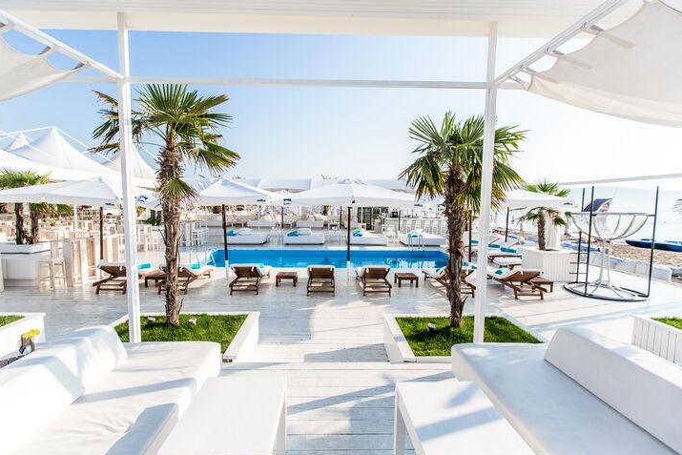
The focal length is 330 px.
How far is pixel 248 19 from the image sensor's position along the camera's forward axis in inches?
140

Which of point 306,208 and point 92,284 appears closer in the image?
point 92,284

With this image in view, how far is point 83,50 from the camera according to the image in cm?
321

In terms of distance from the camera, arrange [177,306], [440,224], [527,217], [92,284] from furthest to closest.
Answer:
[440,224] → [527,217] → [92,284] → [177,306]

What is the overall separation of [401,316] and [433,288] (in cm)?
334

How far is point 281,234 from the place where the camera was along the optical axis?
17.1 m

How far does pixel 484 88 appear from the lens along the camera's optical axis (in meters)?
3.62

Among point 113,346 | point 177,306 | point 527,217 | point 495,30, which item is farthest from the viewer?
point 527,217

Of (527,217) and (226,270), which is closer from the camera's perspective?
(226,270)

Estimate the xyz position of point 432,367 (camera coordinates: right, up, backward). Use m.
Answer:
(1.02, -1.56, -3.64)

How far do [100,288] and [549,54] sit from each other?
9.22 m

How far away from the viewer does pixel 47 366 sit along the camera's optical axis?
228 cm

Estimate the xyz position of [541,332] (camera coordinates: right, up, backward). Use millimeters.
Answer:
(3340, -1755, -5476)

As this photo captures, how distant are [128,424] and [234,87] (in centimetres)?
351

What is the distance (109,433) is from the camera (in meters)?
2.00

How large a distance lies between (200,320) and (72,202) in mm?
5333

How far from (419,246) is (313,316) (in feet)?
33.8

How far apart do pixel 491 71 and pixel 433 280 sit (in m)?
5.95

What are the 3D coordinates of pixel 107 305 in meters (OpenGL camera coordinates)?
(-4.74, -1.59, -6.55)

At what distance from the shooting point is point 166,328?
453 centimetres

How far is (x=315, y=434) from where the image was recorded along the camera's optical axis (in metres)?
2.52

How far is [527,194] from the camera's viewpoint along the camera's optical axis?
31.5 ft
